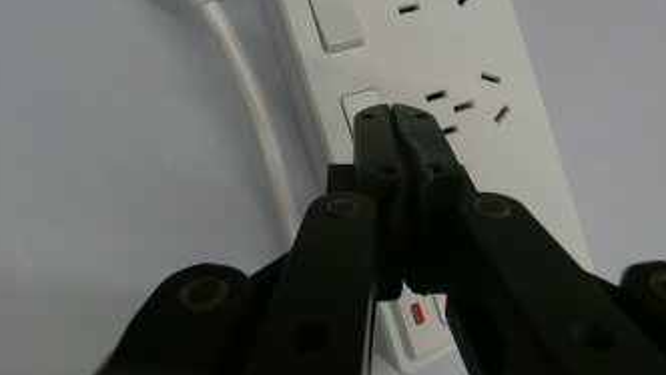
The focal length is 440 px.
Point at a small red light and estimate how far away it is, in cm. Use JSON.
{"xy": [418, 317], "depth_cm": 13.7}
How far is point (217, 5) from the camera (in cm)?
13.2
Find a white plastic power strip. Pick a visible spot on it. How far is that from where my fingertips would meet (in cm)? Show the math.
Where the fingertips would meet: pixel (398, 167), depth: about 11.4 cm
White plastic power strip: pixel (386, 3), depth: about 14.5 cm
Forward = object depth - fingertip depth = 14.5 - 11.4 = 3.1 cm
Right of the fingertips: about -0.1 cm
Down from the fingertips: about -5.3 cm
Distance = sqrt(forward^2 + right^2 + down^2) = sqrt(3.1^2 + (-0.1)^2 + (-5.3)^2) = 6.1 cm
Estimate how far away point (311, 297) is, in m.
0.055
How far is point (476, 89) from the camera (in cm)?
15.2
